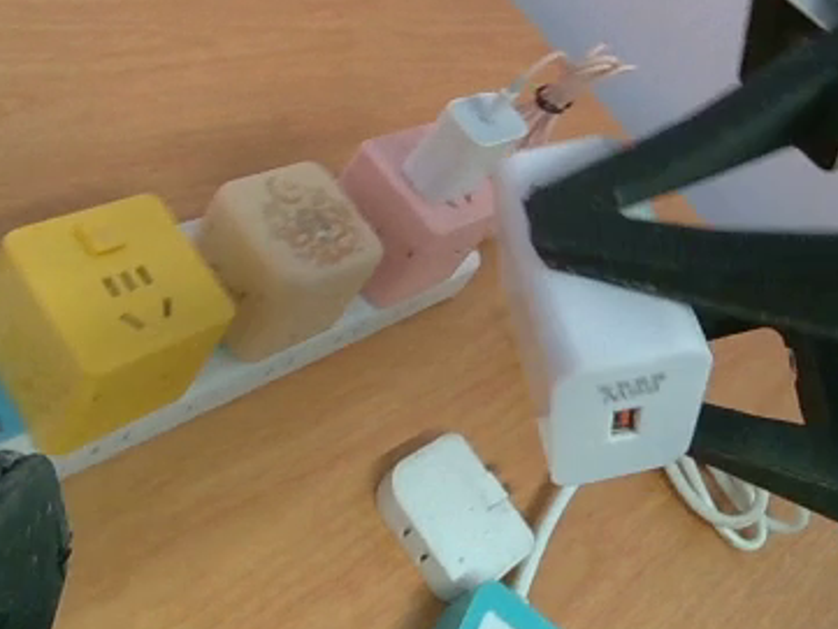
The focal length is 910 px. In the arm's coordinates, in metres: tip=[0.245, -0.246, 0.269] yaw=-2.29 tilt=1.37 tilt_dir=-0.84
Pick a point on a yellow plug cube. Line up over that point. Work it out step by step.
Yellow plug cube: at (107, 312)
Going straight down, the gripper lands: below the image
Gap right in the image ≈ -0.034 m
Gap up in the image ≈ 0.146 m
Image right, in the arm's axes = (cos(yaw), sin(yaw)) = (cos(-2.29), sin(-2.29)) = (-0.659, -0.752)
Image up, in the arm's axes = (-sin(yaw), cos(yaw)) = (0.752, -0.659)
Move = gap right * image right + gap up * image up = -0.034 * (-0.659, -0.752) + 0.146 * (0.752, -0.659) = (0.132, -0.071) m
Goal = tip + move = (0.245, -0.246) + (0.132, -0.071) = (0.377, -0.317) m
Distance to move = sqrt(0.132^2 + (-0.071)^2) = 0.150 m
Lined up to begin with (within 0.02 m)? 0.150 >= 0.02, so no
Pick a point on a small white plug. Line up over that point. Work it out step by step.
Small white plug: at (451, 518)
Going straight down, the gripper lands: below the image
Gap right in the image ≈ 0.135 m
Gap up in the image ≈ 0.162 m
Image right, in the arm's axes = (cos(yaw), sin(yaw)) = (cos(-2.29), sin(-2.29)) = (-0.659, -0.752)
Image up, in the arm's axes = (-sin(yaw), cos(yaw)) = (0.752, -0.659)
Move = gap right * image right + gap up * image up = 0.135 * (-0.659, -0.752) + 0.162 * (0.752, -0.659) = (0.033, -0.208) m
Goal = tip + move = (0.245, -0.246) + (0.033, -0.208) = (0.278, -0.454) m
Distance to move = sqrt(0.033^2 + (-0.208)^2) = 0.211 m
Lined up to begin with (within 0.02 m)? 0.211 >= 0.02, so no
